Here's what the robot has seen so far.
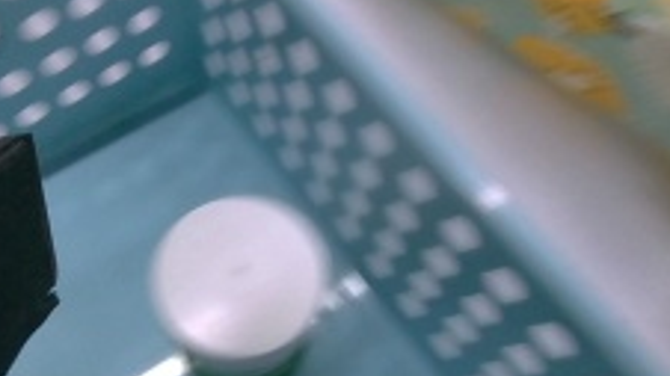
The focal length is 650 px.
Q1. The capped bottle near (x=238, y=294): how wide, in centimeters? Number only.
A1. 4.1

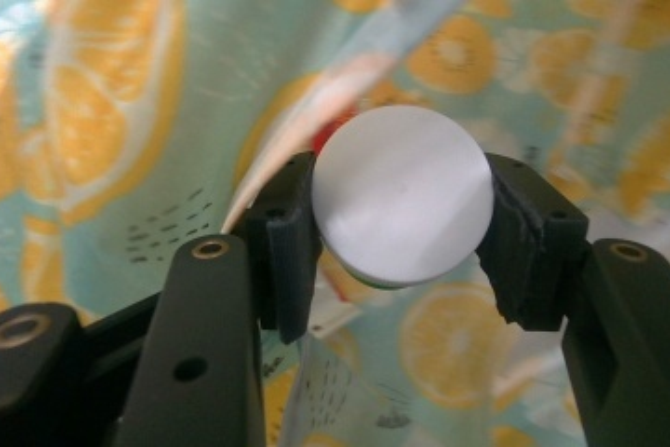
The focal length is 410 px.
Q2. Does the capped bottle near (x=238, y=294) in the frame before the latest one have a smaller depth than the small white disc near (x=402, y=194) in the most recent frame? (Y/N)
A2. N

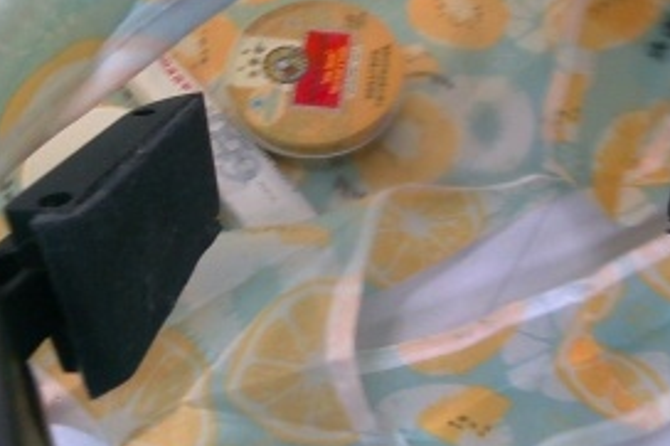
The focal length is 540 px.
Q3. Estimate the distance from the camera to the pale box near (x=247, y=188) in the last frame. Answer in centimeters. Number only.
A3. 20.8

